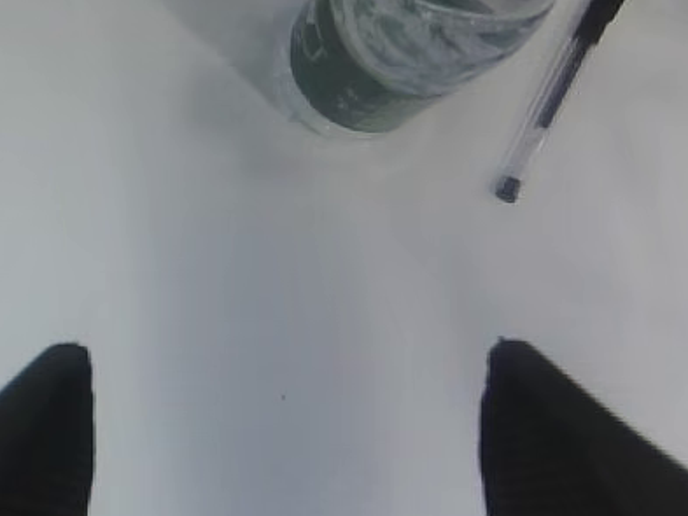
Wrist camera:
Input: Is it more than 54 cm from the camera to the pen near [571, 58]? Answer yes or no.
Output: No.
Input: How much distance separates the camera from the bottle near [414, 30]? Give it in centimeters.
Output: Roughly 24.4 cm.
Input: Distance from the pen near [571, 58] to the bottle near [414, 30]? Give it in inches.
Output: Roughly 6.5 in.
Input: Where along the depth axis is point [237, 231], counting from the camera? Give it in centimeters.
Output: Roughly 33.5 cm.
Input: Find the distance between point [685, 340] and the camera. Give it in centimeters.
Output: Roughly 39.2 cm.
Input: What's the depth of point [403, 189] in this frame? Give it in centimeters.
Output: Roughly 35.8 cm.
